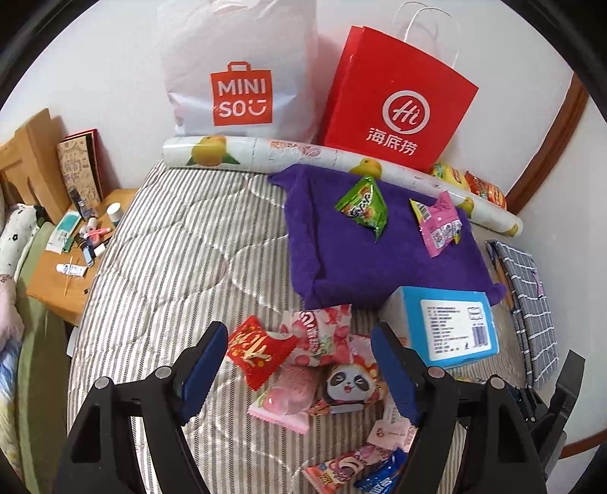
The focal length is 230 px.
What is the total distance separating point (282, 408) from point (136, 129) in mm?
614

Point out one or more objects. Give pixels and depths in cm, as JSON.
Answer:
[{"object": "fruit-printed roll", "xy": [266, 152], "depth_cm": 31.2}, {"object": "white Miniso bag", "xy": [243, 72], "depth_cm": 22.7}, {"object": "panda packet", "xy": [347, 386], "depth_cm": 16.8}, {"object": "red paper bag", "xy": [395, 103], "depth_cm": 28.2}, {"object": "pink strawberry packet", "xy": [323, 334], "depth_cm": 19.7}, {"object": "green packet", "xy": [362, 207], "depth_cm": 30.3}]

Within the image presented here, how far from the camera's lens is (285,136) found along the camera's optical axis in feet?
1.061

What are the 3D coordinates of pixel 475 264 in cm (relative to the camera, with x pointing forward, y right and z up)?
(32.5, 30.9, -0.1)

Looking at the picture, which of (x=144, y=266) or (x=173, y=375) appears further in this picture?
(x=144, y=266)

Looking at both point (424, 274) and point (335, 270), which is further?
point (424, 274)

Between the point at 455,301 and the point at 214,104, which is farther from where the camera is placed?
the point at 214,104

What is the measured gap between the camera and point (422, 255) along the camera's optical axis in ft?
1.074

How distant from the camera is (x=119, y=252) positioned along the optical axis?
0.758 feet

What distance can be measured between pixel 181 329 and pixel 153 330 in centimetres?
3.2

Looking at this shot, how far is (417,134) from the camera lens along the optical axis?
0.324 meters

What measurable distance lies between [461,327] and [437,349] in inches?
1.90

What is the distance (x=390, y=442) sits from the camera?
0.157 m

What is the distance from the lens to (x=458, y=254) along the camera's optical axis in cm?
34.8

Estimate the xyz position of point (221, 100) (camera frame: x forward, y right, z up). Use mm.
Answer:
(265, -113, 235)

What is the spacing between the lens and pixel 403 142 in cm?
34.4

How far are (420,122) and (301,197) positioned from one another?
0.256m

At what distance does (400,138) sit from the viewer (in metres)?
0.337
